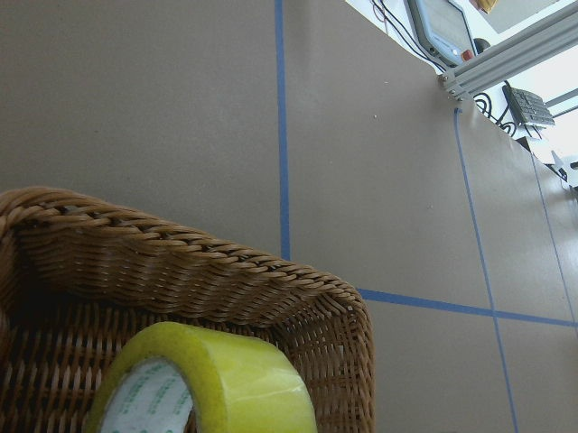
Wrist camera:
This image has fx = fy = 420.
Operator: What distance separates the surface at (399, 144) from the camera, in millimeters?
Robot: 553 millimeters
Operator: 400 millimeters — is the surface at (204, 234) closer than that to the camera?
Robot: Yes
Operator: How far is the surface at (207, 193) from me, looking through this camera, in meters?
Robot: 0.321 meters
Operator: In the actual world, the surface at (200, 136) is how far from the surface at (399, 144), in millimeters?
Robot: 310 millimeters
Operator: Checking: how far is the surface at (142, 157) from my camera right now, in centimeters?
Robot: 29.2 centimeters
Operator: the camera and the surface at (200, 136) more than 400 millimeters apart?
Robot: No
